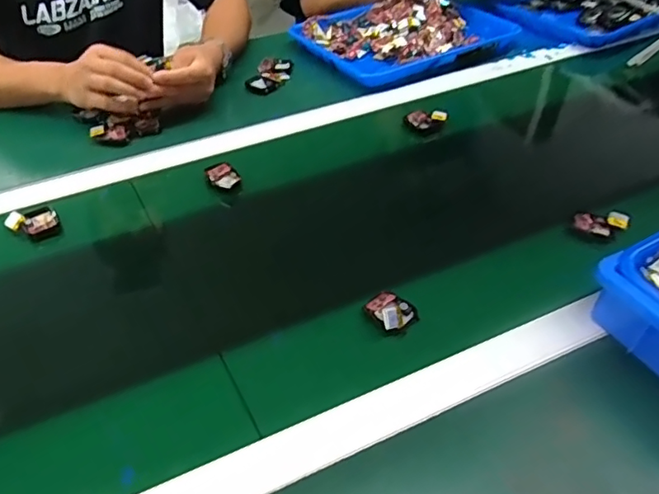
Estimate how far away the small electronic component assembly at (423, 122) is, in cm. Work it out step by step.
Edges: (403, 119), (447, 119)
Physical size ≈ 6.1 cm
Size in the image = 447 − 403 = 44 px
Focal length ≈ 550 px
Distance from the camera = focal length × physical size ÷ size in the image = 550 × 6.1 ÷ 44 = 76.2 cm
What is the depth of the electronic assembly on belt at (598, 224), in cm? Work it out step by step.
Edges: (572, 226), (630, 223)
Physical size ≈ 6.3 cm
Size in the image = √((630 − 572)² + (226 − 223)²) = 58 px
Distance from the camera = focal length × physical size ÷ size in the image = 550 × 6.3 ÷ 58 = 59.7 cm
